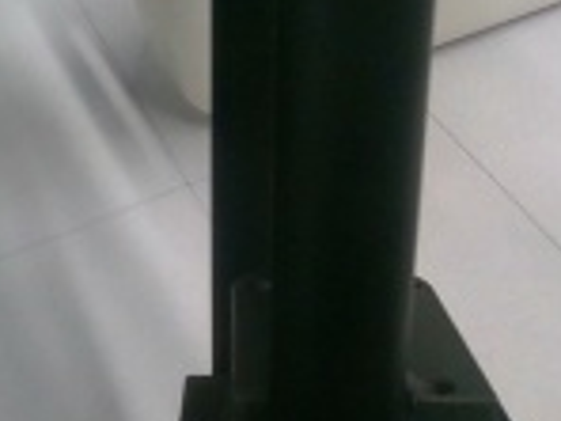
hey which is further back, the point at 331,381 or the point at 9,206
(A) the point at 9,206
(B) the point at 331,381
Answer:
(A) the point at 9,206
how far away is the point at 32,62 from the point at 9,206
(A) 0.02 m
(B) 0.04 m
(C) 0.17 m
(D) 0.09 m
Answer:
(D) 0.09 m
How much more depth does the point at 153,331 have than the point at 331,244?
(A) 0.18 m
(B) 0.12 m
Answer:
(A) 0.18 m
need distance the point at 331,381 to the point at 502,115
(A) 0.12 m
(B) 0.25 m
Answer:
(B) 0.25 m
